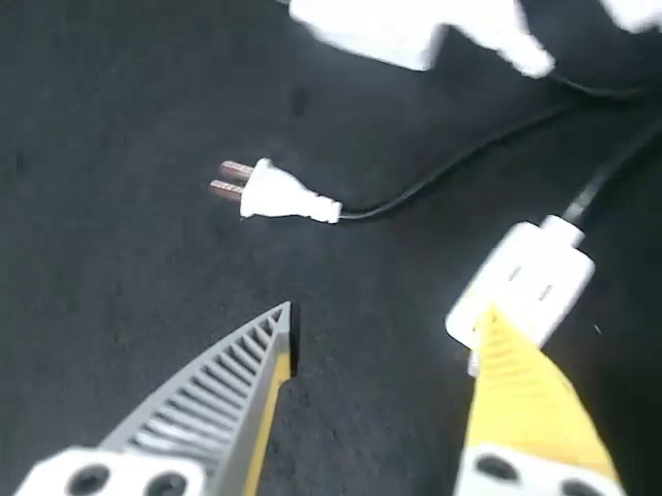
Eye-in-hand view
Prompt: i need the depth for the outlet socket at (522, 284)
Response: 17.3 centimetres

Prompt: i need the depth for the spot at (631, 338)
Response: 17.5 centimetres

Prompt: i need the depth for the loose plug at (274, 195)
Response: 19.3 centimetres

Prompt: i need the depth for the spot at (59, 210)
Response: 22.6 centimetres

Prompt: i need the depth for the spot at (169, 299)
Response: 21.4 centimetres

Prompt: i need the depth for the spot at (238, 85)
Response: 20.7 centimetres

